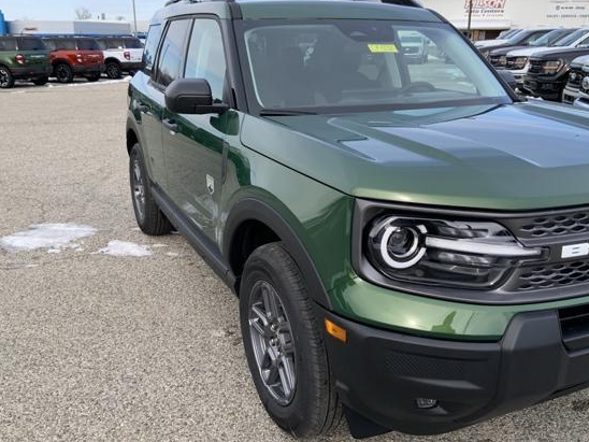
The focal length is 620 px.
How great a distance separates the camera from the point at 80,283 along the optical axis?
444 cm

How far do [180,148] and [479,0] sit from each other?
2660 inches

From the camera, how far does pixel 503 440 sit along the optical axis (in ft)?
8.62

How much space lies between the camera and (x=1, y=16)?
53594 mm

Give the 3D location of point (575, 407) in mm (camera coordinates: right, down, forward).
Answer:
(1311, 867, 2846)

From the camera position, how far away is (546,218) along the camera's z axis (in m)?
1.93

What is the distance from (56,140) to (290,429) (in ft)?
31.0

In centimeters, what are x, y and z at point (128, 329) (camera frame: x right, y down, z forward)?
(-99, 65, 371)

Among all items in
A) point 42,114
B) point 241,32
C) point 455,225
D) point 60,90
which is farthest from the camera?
point 60,90

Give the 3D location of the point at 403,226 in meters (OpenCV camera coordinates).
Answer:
(0.35, 0.02, 1.98)

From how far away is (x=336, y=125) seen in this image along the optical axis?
265 centimetres

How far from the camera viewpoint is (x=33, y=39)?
22.7 metres

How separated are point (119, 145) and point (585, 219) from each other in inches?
365

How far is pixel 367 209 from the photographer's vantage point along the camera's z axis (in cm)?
196

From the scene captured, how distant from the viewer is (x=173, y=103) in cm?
292

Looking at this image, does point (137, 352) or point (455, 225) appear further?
point (137, 352)

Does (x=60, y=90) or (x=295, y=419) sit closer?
(x=295, y=419)

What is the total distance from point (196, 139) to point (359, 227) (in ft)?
5.52

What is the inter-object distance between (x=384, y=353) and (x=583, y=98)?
23.0ft

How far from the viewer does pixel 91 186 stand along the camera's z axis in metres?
7.38

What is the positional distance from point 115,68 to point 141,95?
78.1ft

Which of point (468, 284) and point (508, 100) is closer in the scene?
point (468, 284)

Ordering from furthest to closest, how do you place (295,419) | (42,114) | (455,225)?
1. (42,114)
2. (295,419)
3. (455,225)
